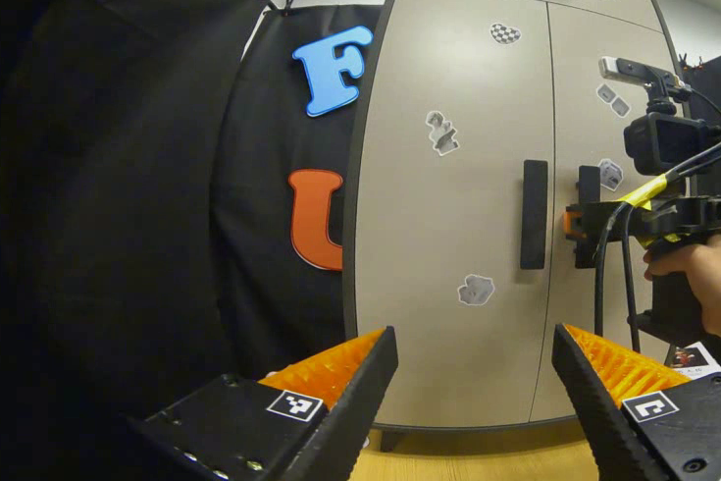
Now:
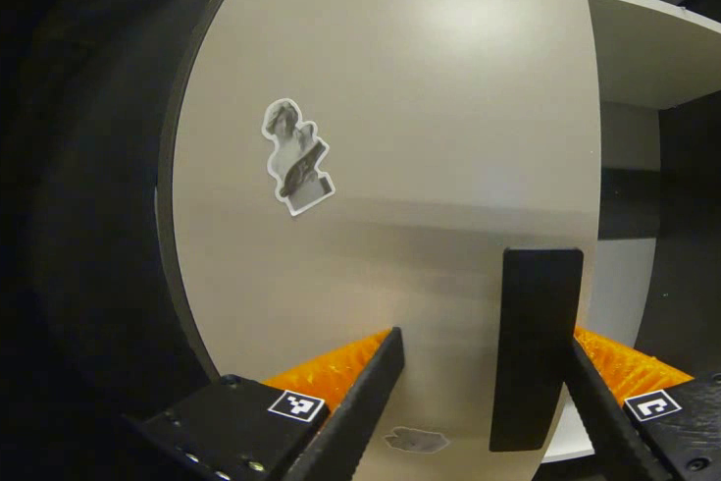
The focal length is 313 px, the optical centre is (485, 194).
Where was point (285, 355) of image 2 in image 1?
[418, 224]
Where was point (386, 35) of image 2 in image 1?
[477, 92]
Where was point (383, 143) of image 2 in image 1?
[478, 131]
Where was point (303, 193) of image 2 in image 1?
[445, 147]
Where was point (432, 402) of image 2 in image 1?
[489, 245]
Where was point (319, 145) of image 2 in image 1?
[453, 130]
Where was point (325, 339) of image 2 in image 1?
[444, 210]
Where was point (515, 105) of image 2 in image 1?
[524, 121]
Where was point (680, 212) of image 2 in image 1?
hidden
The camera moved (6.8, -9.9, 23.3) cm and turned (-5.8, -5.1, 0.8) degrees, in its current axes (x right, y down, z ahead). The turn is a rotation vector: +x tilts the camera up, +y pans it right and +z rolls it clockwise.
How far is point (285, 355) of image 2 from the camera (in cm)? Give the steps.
Match in image 1: (418, 224)
Lens distortion: too large to triangulate
Depth by eye ≈ 12.8 cm
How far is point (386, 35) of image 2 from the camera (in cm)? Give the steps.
Match in image 1: (477, 92)
Lens distortion: too large to triangulate
Depth by eye ≈ 12.7 cm
